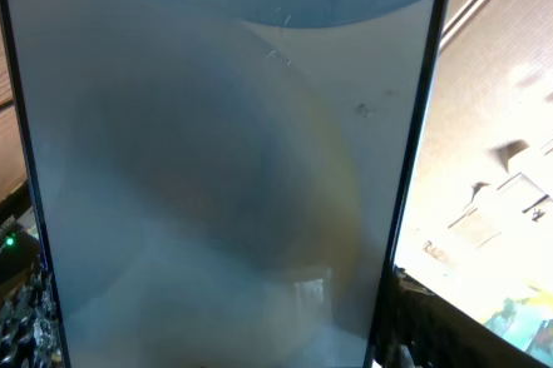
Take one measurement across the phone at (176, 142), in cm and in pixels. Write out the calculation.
Actual size ≈ 7.5 cm
Opposite edges: (23, 142), (418, 142)
Apparent size = 418 − 23 = 395 px
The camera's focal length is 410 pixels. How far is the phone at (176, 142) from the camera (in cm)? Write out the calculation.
Depth = focal length × actual size ÷ apparent size = 410 × 7.5 ÷ 395 = 7.8 cm
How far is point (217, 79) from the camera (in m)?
0.074
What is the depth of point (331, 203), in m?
0.081
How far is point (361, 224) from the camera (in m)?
0.082
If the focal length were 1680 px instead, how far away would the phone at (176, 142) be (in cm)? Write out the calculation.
Depth = focal length × actual size ÷ apparent size = 1680 × 7.5 ÷ 395 = 31.9 cm
